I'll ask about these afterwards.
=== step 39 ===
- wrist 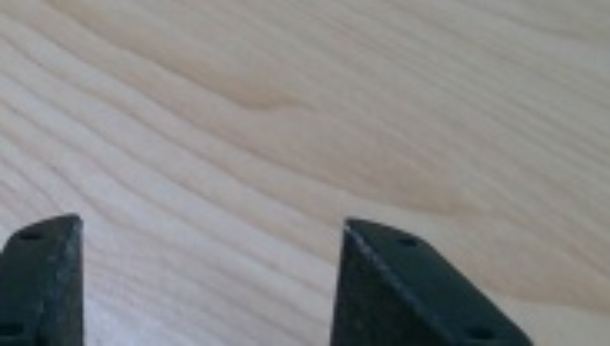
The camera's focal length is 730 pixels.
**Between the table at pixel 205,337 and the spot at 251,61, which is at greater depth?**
It's the spot at 251,61.

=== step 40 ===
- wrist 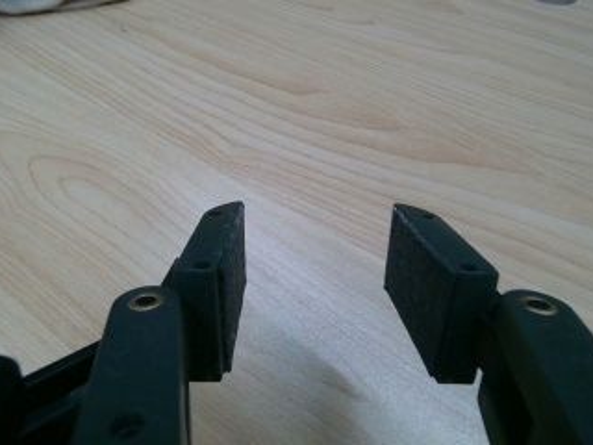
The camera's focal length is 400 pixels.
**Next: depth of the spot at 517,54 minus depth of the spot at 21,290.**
By about 13.1 centimetres.

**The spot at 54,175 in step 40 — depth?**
The spot at 54,175 in step 40 sits about 17.1 centimetres away.

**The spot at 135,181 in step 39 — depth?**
Approximately 16.4 centimetres.

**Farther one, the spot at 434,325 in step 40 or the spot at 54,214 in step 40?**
The farther one is the spot at 54,214 in step 40.

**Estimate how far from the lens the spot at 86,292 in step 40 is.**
Its depth is about 13.8 centimetres.

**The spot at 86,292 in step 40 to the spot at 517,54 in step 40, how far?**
Just about 28.7 centimetres.

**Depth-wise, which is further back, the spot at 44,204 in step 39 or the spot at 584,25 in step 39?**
It would be the spot at 584,25 in step 39.

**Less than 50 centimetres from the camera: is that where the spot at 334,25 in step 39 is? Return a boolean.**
true

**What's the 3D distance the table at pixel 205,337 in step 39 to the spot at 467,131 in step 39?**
The distance is about 10.1 centimetres.

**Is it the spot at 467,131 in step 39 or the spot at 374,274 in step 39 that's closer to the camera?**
The spot at 374,274 in step 39 is closer.

